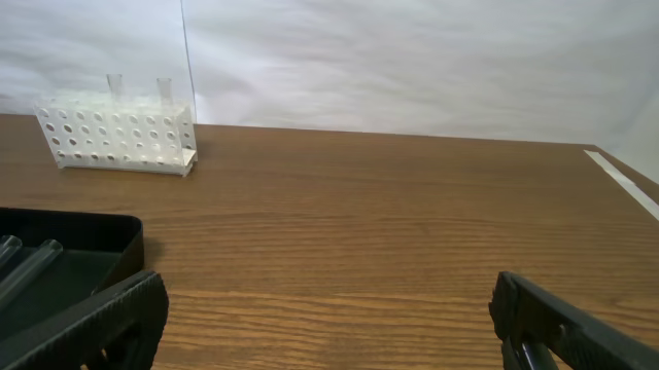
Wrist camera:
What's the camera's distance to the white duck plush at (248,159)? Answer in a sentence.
I'd need a view that shows the white duck plush, and this one doesn't.
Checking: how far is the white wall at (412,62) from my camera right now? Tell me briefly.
Looks like 0.572 metres.
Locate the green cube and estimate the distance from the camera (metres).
This image doesn't seem to have a green cube in it.
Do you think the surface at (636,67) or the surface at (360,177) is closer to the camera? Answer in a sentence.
The surface at (360,177) is closer.
